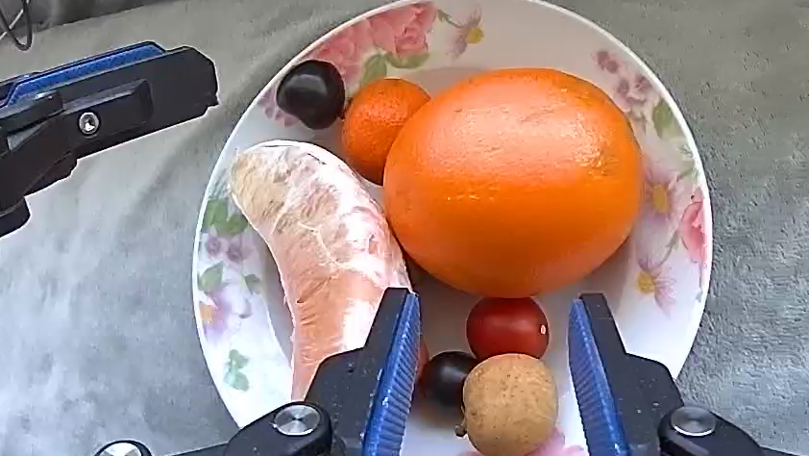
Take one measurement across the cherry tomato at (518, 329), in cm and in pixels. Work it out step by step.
Actual span ≈ 2.5 cm
Opposite edges: (466, 329), (549, 329)
Span in pixels = 549 − 466 = 83 px
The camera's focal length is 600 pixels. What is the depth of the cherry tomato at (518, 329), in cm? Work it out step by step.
Depth = focal length × actual span ÷ span in pixels = 600 × 2.5 ÷ 83 = 18.1 cm
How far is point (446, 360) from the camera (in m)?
0.17
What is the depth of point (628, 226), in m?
0.15
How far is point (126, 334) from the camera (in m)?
0.24
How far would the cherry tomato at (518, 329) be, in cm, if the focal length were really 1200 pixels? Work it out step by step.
Depth = focal length × actual span ÷ span in pixels = 1200 × 2.5 ÷ 83 = 36.1 cm
